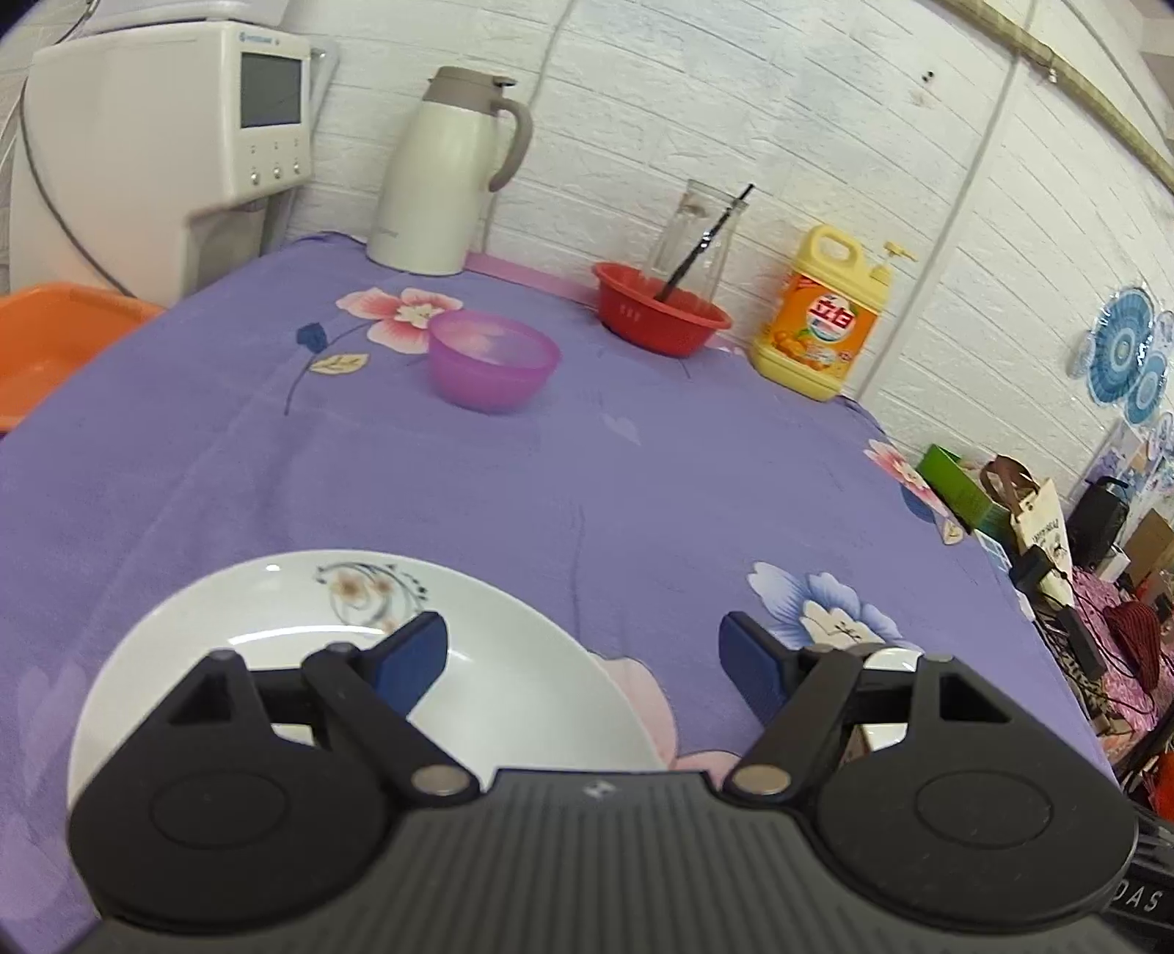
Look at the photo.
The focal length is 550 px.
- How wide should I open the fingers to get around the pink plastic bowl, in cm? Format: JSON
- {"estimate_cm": 8.4}
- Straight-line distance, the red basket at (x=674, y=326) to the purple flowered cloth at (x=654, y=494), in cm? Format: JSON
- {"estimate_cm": 29.7}
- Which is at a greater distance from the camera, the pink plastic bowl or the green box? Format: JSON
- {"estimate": "green box"}
